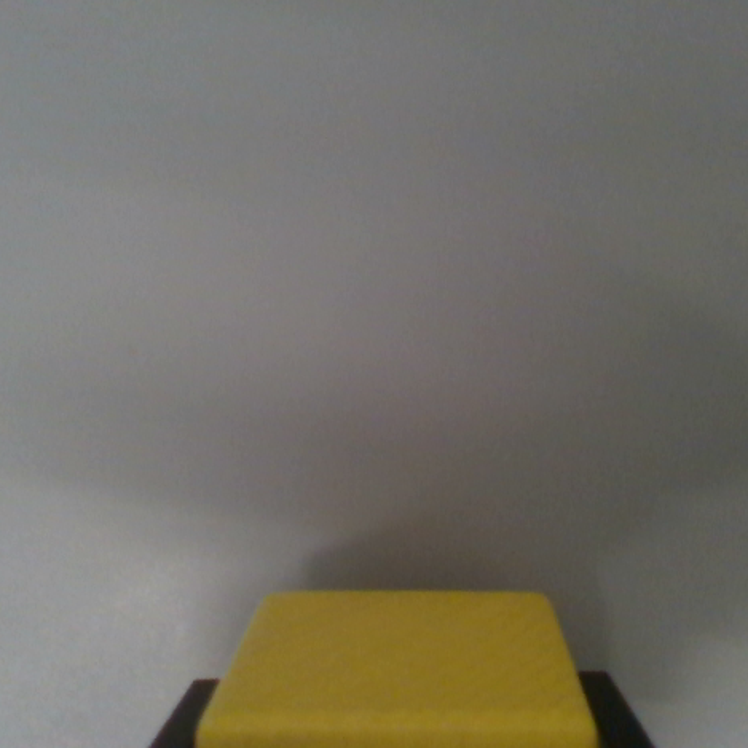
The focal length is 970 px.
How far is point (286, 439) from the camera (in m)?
0.154
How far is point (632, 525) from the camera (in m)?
0.152
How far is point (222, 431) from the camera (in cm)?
15.5
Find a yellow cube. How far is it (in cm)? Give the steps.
Position in the image: (338, 669)
Edges: (232, 669), (573, 669)
Span in the image = 573 - 232 = 341 px
Actual span: about 4.2 cm
Depth = focal length * actual span / span in the image = 970 * 4.2 / 341 = 11.9 cm
